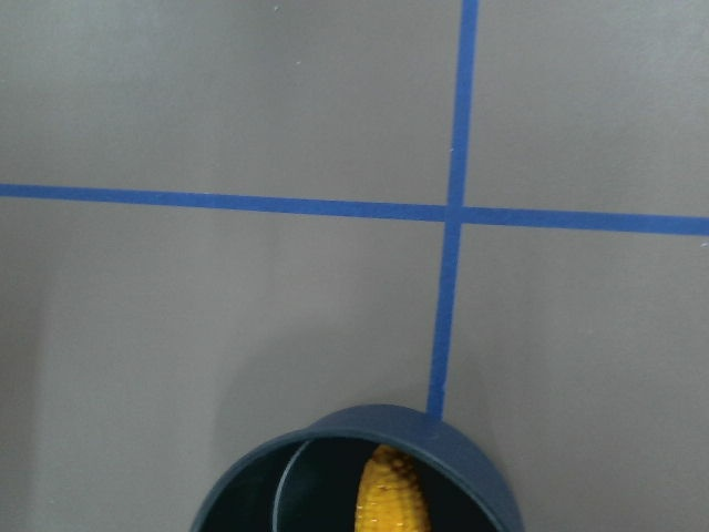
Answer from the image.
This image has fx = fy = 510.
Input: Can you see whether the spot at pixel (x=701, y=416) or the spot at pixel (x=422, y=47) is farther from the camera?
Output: the spot at pixel (x=422, y=47)
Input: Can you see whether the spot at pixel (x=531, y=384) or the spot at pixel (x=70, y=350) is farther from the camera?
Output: the spot at pixel (x=70, y=350)
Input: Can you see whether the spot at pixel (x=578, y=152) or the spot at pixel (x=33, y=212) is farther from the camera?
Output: the spot at pixel (x=33, y=212)
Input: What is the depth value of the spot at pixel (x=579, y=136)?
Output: 29.3 cm
